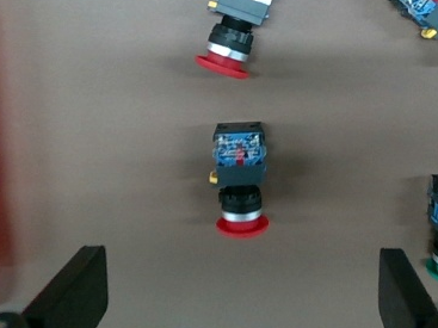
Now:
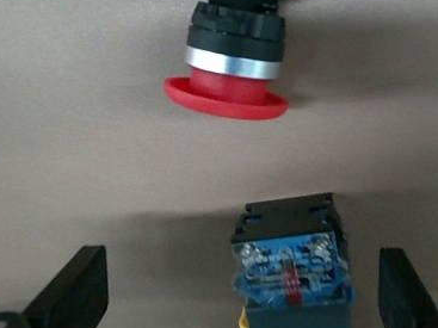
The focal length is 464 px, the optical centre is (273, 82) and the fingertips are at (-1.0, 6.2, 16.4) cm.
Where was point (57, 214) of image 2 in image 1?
[117, 122]
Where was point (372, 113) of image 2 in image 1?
[283, 85]
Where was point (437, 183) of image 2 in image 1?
[308, 122]
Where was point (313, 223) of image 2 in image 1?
[252, 129]
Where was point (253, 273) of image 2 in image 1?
[223, 149]
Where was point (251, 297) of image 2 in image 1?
[220, 160]
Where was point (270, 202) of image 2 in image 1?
[230, 123]
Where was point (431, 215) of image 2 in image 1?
[304, 137]
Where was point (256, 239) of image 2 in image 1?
[226, 133]
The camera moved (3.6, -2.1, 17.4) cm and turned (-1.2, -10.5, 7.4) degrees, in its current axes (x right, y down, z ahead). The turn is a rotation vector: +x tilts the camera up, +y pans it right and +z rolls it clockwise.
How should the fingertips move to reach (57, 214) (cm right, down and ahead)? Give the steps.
Match in image 1: (117, 122)
Lens distortion: small
With the camera's turn undone = (117, 122) rotated by (1.2, 10.5, -7.4) degrees = (213, 124)
Shift in x = 213 - 57 = 156 px
Pixels from centre = 213 - 273 = -60 px
Depth = (focal length * move right - pixels from centre * move ahead) / shift = (464 * 3.6 - (-60) * 17.4) / 156 = (1670.4 - (-1044)) / 156 = 2714.4 / 156 = 17.4 cm
Right of the camera = (x - centre x) * depth / focal length = (57 - 273) * 17.4 / 464 = -8.1 cm
Down from the camera = (y - centre y) * depth / focal length = (214 - 82) * 17.4 / 464 = 4.9 cm
From the fingertips = (right, down, depth) - fingertips = (-8.1, 4.9, 17.4) - (-1.0, 6.2, 16.4) = (-7.1, -1.3, 1.0) cm
Between the fingers? no
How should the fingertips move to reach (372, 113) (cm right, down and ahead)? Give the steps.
Match in image 1: (283, 85)
Lens distortion: small
With the camera's turn undone = (283, 85) rotated by (1.2, 10.5, -7.4) degrees = (369, 68)
Shift in y = 68 - 113 = -45 px
Pixels from centre = 68 - 82 = -14 px
Depth = (focal length * move down - pixels from centre * move ahead) / shift = (464 * (-2.1) - (-14) * 17.4) / (-45) = (-974.4 - (-243.6)) / (-45) = -730.8 / (-45) = 16.2 cm
Right of the camera = (x - centre x) * depth / focal length = (372 - 273) * 16.2 / 464 = 3.5 cm
Down from the camera = (y - centre y) * depth / focal length = (113 - 82) * 16.2 / 464 = 1.1 cm
From the fingertips = (right, down, depth) - fingertips = (3.5, 1.1, 16.2) - (-1.0, 6.2, 16.4) = (4.5, -5.1, -0.2) cm
Between the fingers? no
